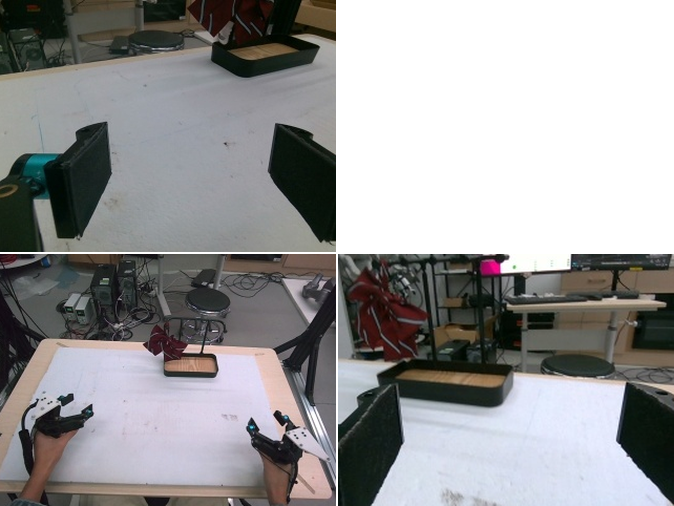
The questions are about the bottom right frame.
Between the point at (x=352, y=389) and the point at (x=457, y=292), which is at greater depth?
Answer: point at (x=457, y=292)
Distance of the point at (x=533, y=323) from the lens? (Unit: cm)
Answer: 290.9
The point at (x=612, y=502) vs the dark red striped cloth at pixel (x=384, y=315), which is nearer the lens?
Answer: point at (x=612, y=502)
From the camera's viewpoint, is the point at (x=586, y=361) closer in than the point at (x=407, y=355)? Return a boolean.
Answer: false
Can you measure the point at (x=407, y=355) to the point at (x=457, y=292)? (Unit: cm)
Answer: 329.5
